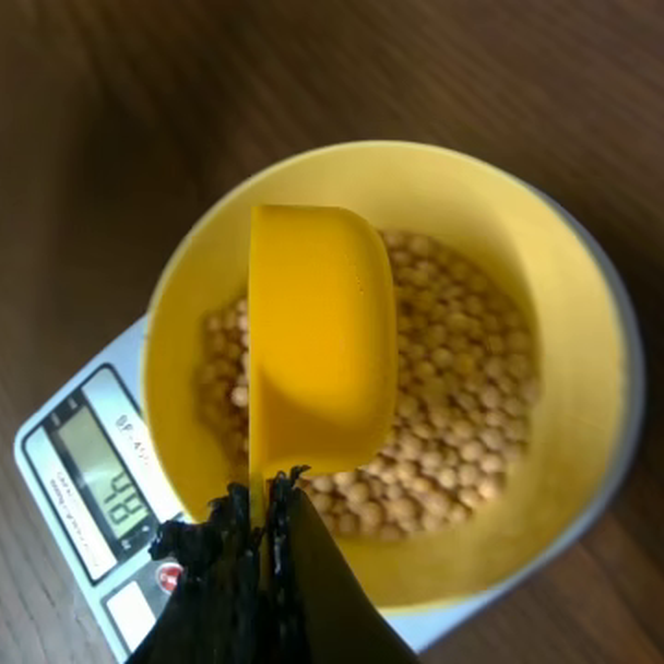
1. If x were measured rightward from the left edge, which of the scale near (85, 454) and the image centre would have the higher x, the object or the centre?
the centre
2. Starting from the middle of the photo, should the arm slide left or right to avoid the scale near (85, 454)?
right
